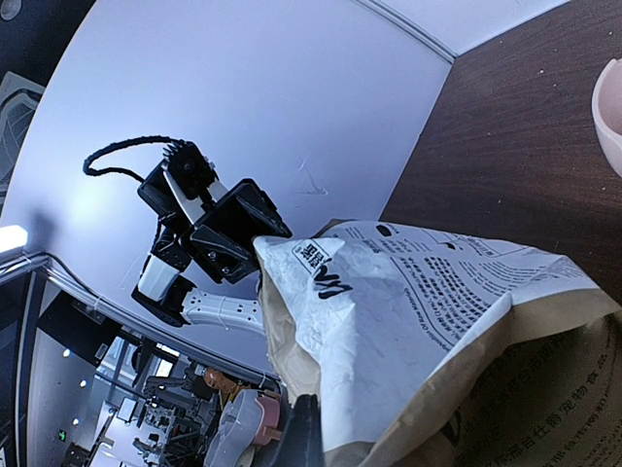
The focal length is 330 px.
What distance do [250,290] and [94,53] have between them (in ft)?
2.376

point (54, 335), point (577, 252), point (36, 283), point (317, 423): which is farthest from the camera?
point (36, 283)

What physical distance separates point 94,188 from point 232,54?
46.5 centimetres

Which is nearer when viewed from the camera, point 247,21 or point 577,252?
point 577,252

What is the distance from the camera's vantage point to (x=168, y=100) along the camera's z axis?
68.4cm

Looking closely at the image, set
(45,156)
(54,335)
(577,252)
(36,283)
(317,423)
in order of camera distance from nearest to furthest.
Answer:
(317,423), (577,252), (45,156), (54,335), (36,283)

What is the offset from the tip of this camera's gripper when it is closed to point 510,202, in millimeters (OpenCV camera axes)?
(252, -91, 286)

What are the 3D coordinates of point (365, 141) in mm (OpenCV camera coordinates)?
(123, -219, 785)

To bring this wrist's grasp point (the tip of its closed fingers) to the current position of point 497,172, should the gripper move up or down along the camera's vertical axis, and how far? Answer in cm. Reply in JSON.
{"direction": "up", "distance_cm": 14.0}

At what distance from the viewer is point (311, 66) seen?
739mm

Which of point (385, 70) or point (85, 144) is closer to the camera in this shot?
point (85, 144)

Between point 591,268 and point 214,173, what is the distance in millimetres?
375

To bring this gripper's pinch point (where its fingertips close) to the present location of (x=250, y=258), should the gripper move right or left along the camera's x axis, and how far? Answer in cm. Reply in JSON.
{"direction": "left", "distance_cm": 5.8}

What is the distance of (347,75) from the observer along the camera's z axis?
2.489 feet

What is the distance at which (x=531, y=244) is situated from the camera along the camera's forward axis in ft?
1.043

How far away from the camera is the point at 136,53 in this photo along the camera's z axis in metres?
0.648

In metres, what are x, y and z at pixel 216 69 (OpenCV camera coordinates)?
(-0.236, -0.383, 0.696)

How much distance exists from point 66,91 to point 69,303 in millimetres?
591

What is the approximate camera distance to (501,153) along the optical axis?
0.433 m

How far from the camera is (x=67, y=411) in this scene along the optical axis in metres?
3.066

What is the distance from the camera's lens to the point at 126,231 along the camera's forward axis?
2.313ft

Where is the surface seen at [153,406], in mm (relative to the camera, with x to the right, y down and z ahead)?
(-2030, 2183, 3375)

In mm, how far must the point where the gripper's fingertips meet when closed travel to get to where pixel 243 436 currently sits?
704

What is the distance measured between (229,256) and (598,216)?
368 millimetres

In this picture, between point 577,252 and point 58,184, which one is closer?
point 577,252

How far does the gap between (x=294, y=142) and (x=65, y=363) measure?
472.9 centimetres

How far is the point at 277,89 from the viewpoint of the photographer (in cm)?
73.1
